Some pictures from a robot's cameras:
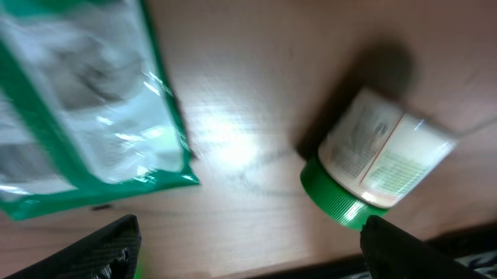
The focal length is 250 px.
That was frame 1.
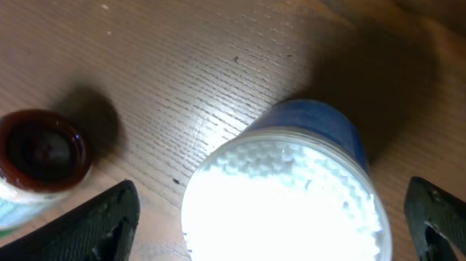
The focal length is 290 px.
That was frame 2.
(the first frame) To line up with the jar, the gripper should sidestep right.
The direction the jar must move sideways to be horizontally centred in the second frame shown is right.
